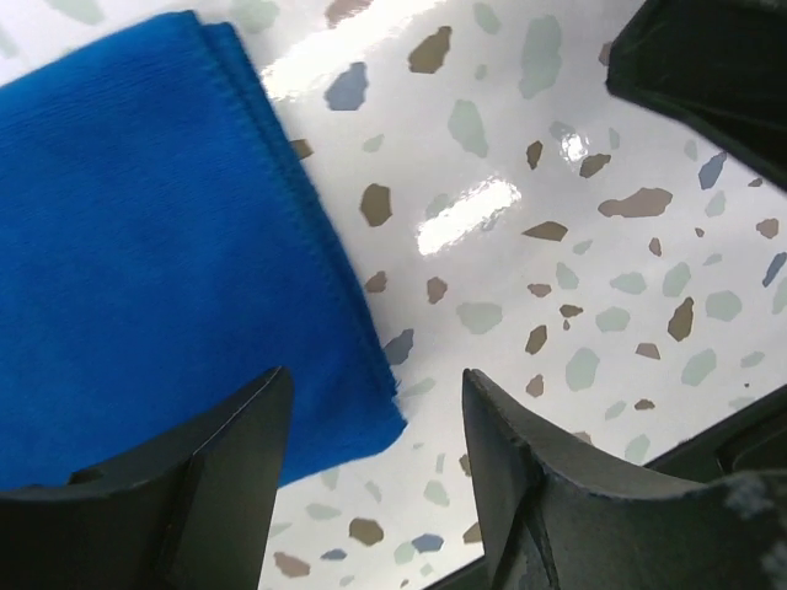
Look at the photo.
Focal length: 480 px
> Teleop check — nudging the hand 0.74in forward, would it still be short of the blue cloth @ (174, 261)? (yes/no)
Yes
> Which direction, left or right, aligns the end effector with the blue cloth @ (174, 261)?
Left!
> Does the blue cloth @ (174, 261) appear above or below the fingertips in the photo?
Above
